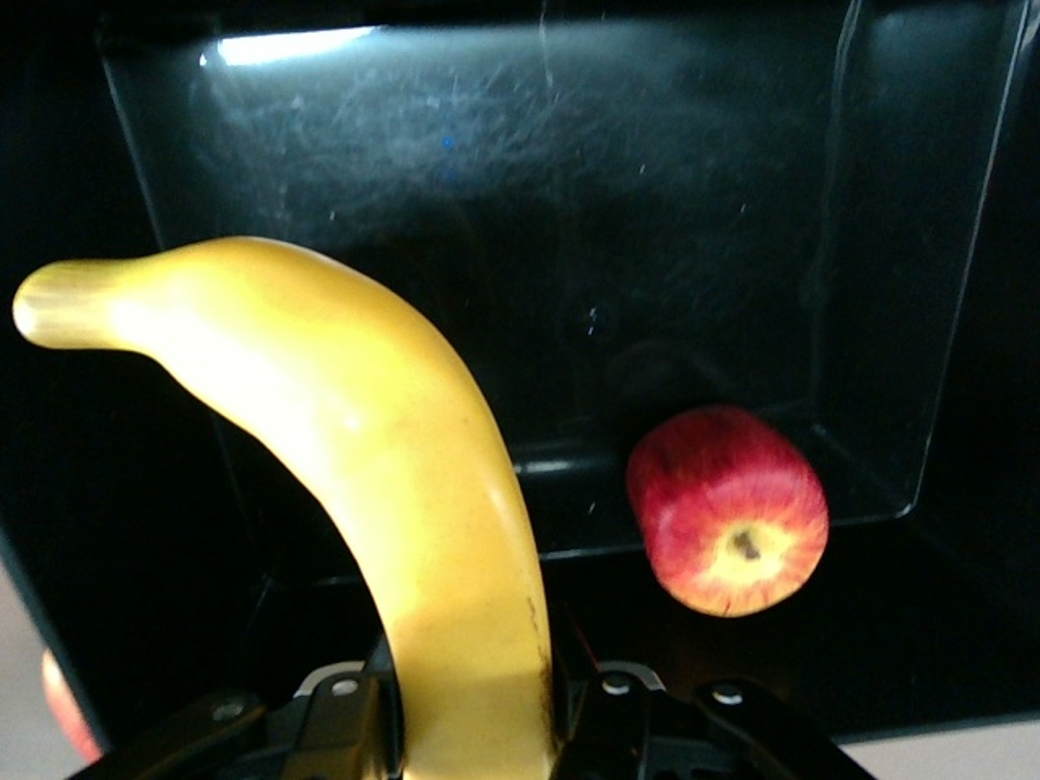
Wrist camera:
### For grasp planning: is the width of the apple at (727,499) more than 3 cm? (yes/no)
Yes

### With respect to the camera, is the apple moved farther or closer when it's brought to the banana?
closer

### If the robot picked up the apple, which horizontal direction would it need to carry it to reach the banana?
left

### relative to the banana, is the apple down or up in the photo
down

